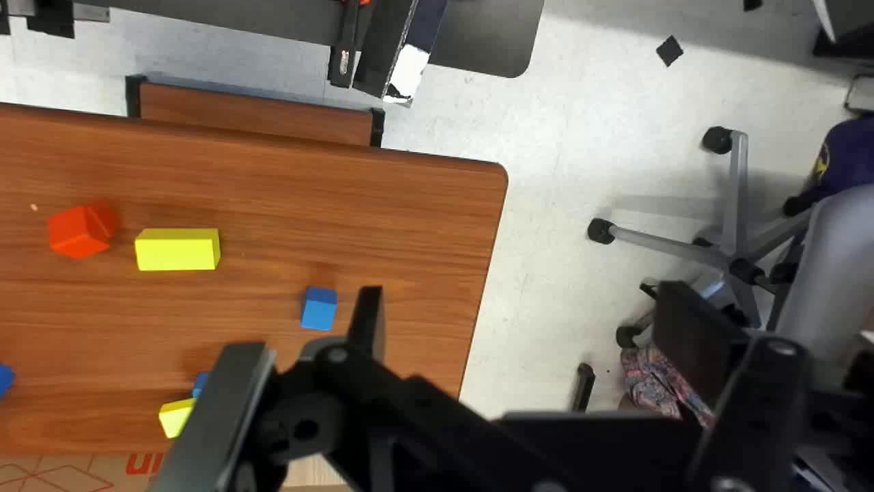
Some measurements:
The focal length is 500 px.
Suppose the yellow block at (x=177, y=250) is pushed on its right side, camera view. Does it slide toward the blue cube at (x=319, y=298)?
no
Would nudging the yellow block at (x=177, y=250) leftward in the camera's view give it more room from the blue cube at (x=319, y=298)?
yes
